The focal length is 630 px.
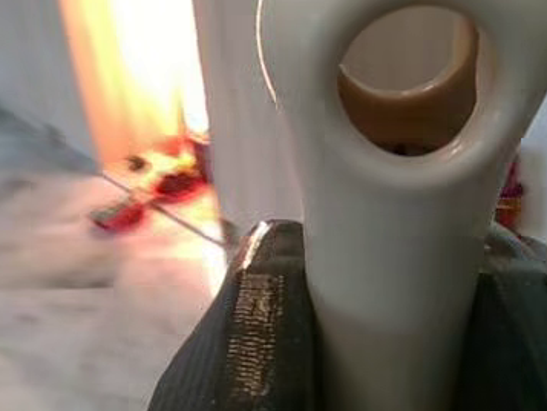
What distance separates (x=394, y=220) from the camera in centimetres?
6.1

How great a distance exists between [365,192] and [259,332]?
0.71 inches

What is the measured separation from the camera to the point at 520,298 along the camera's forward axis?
0.227 feet

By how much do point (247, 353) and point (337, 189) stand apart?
0.061ft

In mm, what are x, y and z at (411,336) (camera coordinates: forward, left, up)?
(69, -16, -15)

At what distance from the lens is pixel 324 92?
6.0cm

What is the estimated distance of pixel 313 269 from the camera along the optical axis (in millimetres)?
70

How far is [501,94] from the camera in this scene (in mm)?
60

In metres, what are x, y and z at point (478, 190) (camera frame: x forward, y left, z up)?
(0.062, -0.021, 0.002)

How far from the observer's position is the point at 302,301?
0.070m

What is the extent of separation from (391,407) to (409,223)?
0.088 feet

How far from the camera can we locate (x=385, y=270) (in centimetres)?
6.4

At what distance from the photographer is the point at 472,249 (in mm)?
66

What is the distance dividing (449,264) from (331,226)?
0.043 ft

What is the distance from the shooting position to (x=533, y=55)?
0.193 feet

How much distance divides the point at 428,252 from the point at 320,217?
0.039 feet

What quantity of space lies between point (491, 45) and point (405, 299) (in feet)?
0.091

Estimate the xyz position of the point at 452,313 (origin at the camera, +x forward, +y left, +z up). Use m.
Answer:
(0.069, -0.020, -0.012)
